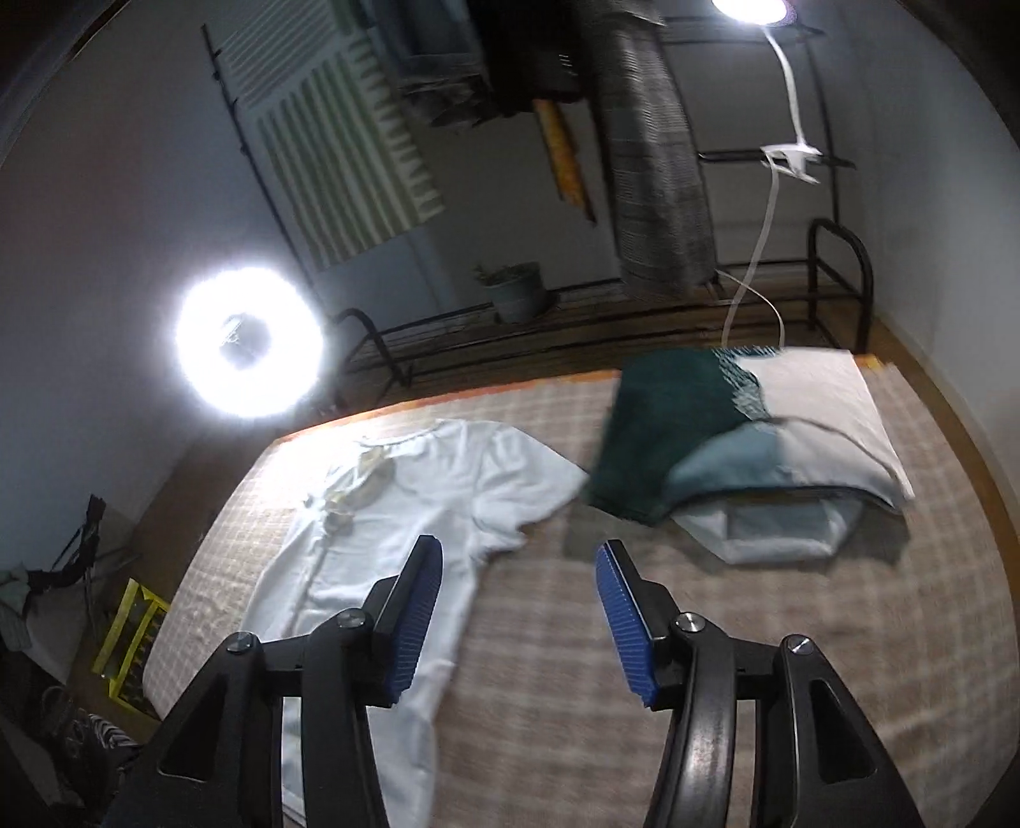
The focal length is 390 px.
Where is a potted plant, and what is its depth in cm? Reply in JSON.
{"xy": [517, 290], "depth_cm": 87.0}
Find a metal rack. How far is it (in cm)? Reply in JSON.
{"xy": [638, 313], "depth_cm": 80.7}
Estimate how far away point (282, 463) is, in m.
0.659
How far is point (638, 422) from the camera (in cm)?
33.6
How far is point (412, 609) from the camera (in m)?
0.084
